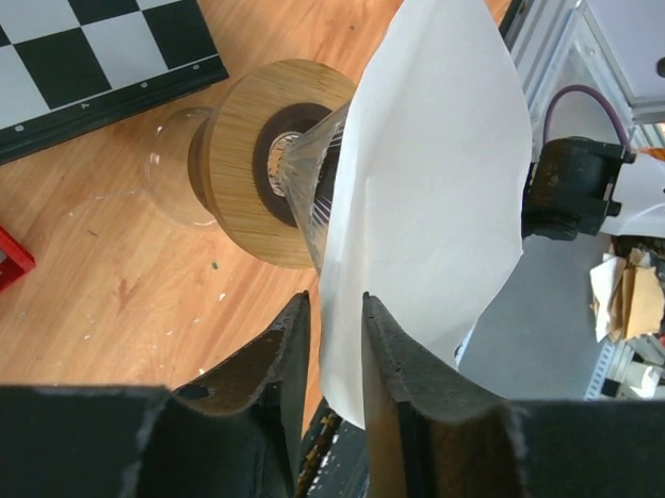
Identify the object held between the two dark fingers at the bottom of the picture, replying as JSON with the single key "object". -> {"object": "white paper coffee filter"}
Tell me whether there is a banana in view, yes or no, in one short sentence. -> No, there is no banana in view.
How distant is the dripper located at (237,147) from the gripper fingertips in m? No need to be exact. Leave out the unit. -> 0.09
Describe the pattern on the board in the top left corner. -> It has a checkerboard pattern of black and white squares.
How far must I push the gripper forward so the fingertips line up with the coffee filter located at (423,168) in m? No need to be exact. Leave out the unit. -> 0.03
